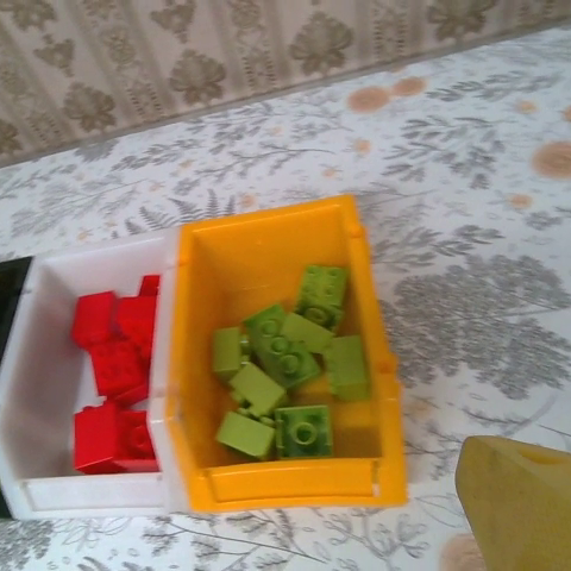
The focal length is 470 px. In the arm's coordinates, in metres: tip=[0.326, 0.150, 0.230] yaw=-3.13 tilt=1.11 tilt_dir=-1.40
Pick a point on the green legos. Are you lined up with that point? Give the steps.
Green legos: at (283, 363)
Spot straight below the gripper: (344, 566)
Gap right in the picture ≈ -0.020 m
Gap up in the picture ≈ 0.119 m
Picture right, in the arm's axes = (cos(yaw), sin(yaw)) = (cos(-3.13), sin(-3.13)) = (-1.000, -0.012)
Picture up, in the arm's axes = (-sin(yaw), cos(yaw)) = (0.012, -1.000)
Move = gap right * picture right + gap up * picture up = -0.020 * (-1.000, -0.012) + 0.119 * (0.012, -1.000) = (0.021, -0.119) m
Target = tip + move = (0.326, 0.150) + (0.021, -0.119) = (0.347, 0.031) m
Length of the move = sqrt(0.021^2 + (-0.119)^2) = 0.121 m
Lined up (within 0.02 m)? 0.121 >= 0.02, so no
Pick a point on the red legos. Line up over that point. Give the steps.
Red legos: at (112, 358)
Spot straight below the gripper: (344, 566)
Gap right in the picture ≈ -0.136 m
Gap up in the picture ≈ 0.129 m
Picture right, in the arm's axes = (cos(yaw), sin(yaw)) = (cos(-3.13), sin(-3.13)) = (-1.000, -0.012)
Picture up, in the arm's axes = (-sin(yaw), cos(yaw)) = (0.012, -1.000)
Move = gap right * picture right + gap up * picture up = -0.136 * (-1.000, -0.012) + 0.129 * (0.012, -1.000) = (0.138, -0.127) m
Target = tip + move = (0.326, 0.150) + (0.138, -0.127) = (0.464, 0.023) m
Length of the move = sqrt(0.138^2 + (-0.127)^2) = 0.188 m
Lined up already (within 0.02 m)? 0.188 >= 0.02, so no
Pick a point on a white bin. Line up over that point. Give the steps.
White bin: at (45, 358)
Spot straight below the gripper: (344, 566)
Gap right in the picture ≈ -0.186 m
Gap up in the picture ≈ 0.134 m
Picture right, in the arm's axes = (cos(yaw), sin(yaw)) = (cos(-3.13), sin(-3.13)) = (-1.000, -0.012)
Picture up, in the arm's axes = (-sin(yaw), cos(yaw)) = (0.012, -1.000)
Move = gap right * picture right + gap up * picture up = -0.186 * (-1.000, -0.012) + 0.134 * (0.012, -1.000) = (0.188, -0.132) m
Target = tip + move = (0.326, 0.150) + (0.188, -0.132) = (0.514, 0.018) m
Length of the move = sqrt(0.188^2 + (-0.132)^2) = 0.230 m
Lined up already (within 0.02 m)? 0.230 >= 0.02, so no
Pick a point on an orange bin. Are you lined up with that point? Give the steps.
Orange bin: at (230, 263)
Spot straight below the gripper: (344, 566)
Gap right in the picture ≈ -0.047 m
Gap up in the picture ≈ 0.192 m
Picture right, in the arm's axes = (cos(yaw), sin(yaw)) = (cos(-3.13), sin(-3.13)) = (-1.000, -0.012)
Picture up, in the arm's axes = (-sin(yaw), cos(yaw)) = (0.012, -1.000)
Move = gap right * picture right + gap up * picture up = -0.047 * (-1.000, -0.012) + 0.192 * (0.012, -1.000) = (0.049, -0.191) m
Target = tip + move = (0.326, 0.150) + (0.049, -0.191) = (0.375, -0.041) m
Length of the move = sqrt(0.049^2 + (-0.191)^2) = 0.197 m
Lined up (within 0.02 m)? 0.197 >= 0.02, so no
